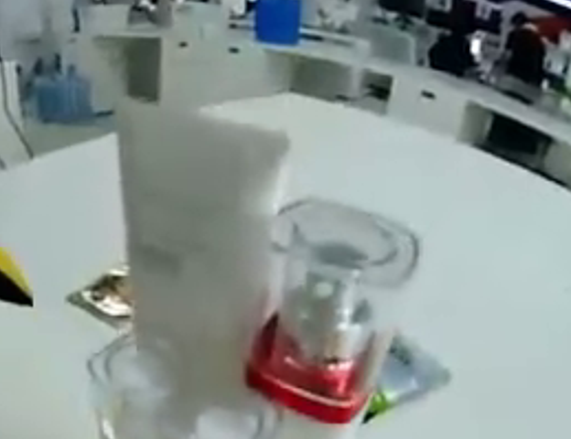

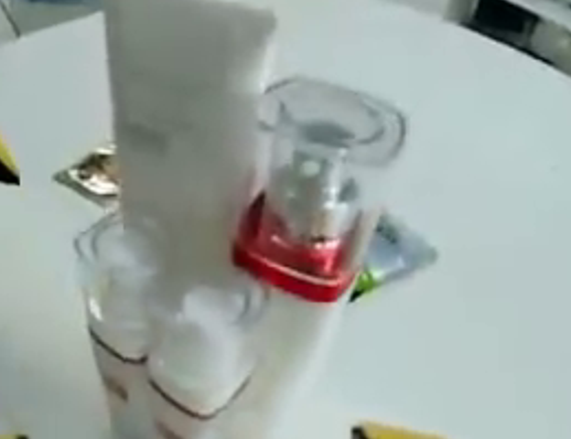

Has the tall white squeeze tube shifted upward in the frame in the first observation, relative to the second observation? no
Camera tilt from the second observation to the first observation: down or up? up
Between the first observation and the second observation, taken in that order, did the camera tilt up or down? down
